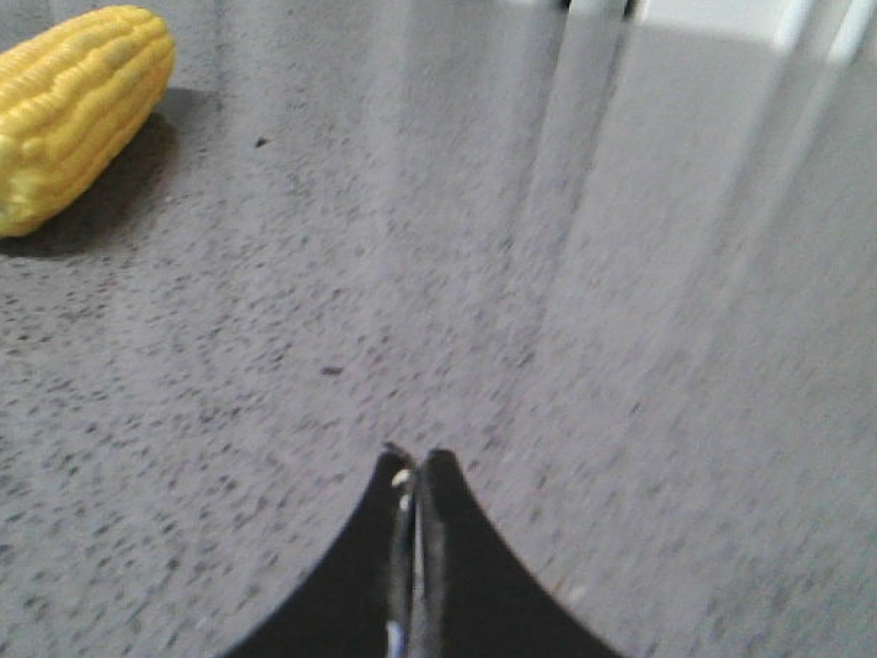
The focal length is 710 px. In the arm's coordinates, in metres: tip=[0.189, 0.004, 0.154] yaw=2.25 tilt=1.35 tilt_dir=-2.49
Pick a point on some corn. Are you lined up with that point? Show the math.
Corn: pixel (39, 118)
Where the gripper would land, going straight down: (396, 655)
Gap right in the image ≈ -0.113 m
Gap up in the image ≈ 0.137 m
Image right, in the arm's axes = (cos(yaw), sin(yaw)) = (cos(2.25), sin(2.25)) = (-0.628, 0.778)
Image up, in the arm's axes = (-sin(yaw), cos(yaw)) = (-0.778, -0.628)
Move = gap right × image right + gap up × image up = -0.113 × (-0.628, 0.778) + 0.137 × (-0.778, -0.628) = (-0.036, -0.174) m
Goal = tip + move = (0.189, 0.004) + (-0.036, -0.174) = (0.153, -0.170) m
Distance to move = √((-0.036)² + (-0.174)²) = 0.178 m
Lined up (within 0.02 m)? 0.178 ≥ 0.02, so no
